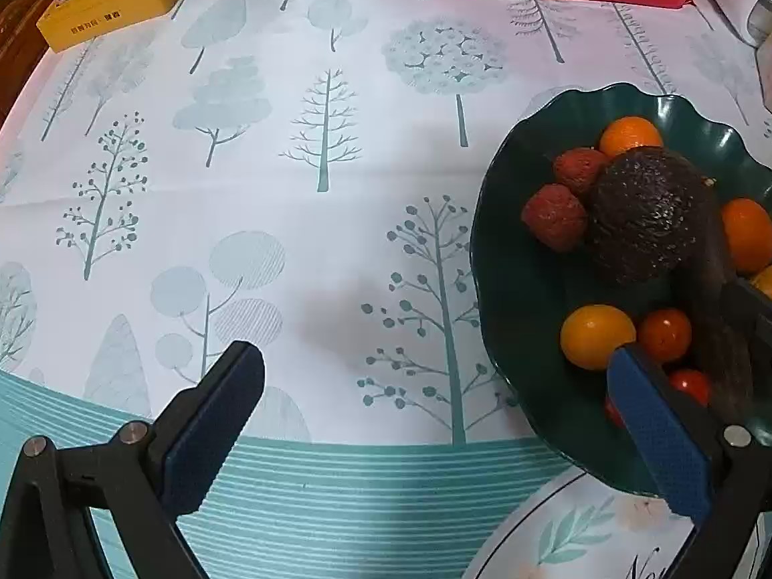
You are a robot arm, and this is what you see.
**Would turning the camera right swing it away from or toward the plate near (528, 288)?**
Toward.

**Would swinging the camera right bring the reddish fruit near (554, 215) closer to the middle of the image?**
Yes.

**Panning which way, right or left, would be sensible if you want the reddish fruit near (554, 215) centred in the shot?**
Right.

